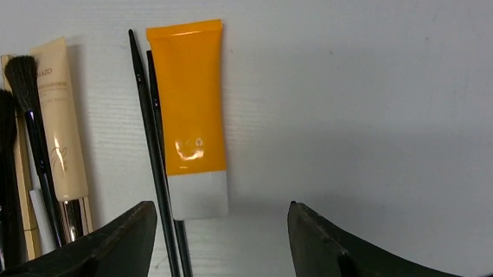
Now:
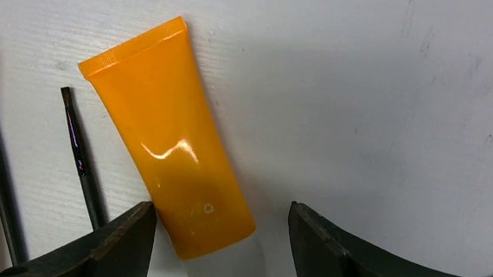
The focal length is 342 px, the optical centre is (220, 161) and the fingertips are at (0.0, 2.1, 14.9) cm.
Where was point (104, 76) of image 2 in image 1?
[160, 42]
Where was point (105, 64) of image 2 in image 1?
[162, 34]
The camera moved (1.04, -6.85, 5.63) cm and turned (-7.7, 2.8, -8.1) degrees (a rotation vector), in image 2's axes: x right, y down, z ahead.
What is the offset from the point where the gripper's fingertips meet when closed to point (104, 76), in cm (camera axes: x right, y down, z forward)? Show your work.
In image 1: (160, 42)
Lens distortion: small
With the camera's turn undone = (160, 42) rotated by (7.7, -2.8, 8.1) degrees = (161, -23)
Parallax in y = -23 - 76 = -99 px
Pixels from centre = -23 - 161 = -184 px
Depth = (focal length * move down - pixels from centre * move ahead) / parallax = (342 * (-6.85) - (-184) * 5.63) / (-99) = (-2342.7 - (-1035.92)) / (-99) = -1306.78 / (-99) = 13.2 cm
Right of the camera = (x - centre x) * depth / focal length = (104 - 220) * 13.2 / 342 = -4.5 cm
Down from the camera = (y - centre y) * depth / focal length = (76 - 161) * 13.2 / 342 = -3.3 cm
From the fingertips = (right, down, depth) - fingertips = (-4.5, -3.3, 13.2) - (0.0, 2.1, 14.9) = (-4.5, -5.4, -1.7) cm
If I closed now, would that point be between the fingertips? no
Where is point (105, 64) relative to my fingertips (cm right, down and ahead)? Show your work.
In image 1: (162, 34)
Lens distortion: small
With the camera's turn undone = (162, 34) rotated by (7.7, -2.8, 8.1) degrees = (164, -32)
Parallax in y = -32 - 64 = -96 px
Pixels from centre = -32 - 161 = -193 px
Depth = (focal length * move down - pixels from centre * move ahead) / parallax = (342 * (-6.85) - (-193) * 5.63) / (-96) = (-2342.7 - (-1086.59)) / (-96) = -1256.11 / (-96) = 13.1 cm
Right of the camera = (x - centre x) * depth / focal length = (105 - 220) * 13.1 / 342 = -4.4 cm
Down from the camera = (y - centre y) * depth / focal length = (64 - 161) * 13.1 / 342 = -3.7 cm
From the fingertips = (right, down, depth) - fingertips = (-4.4, -3.7, 13.1) - (0.0, 2.1, 14.9) = (-4.4, -5.8, -1.8) cm
If I closed now, would that point be between the fingertips? no
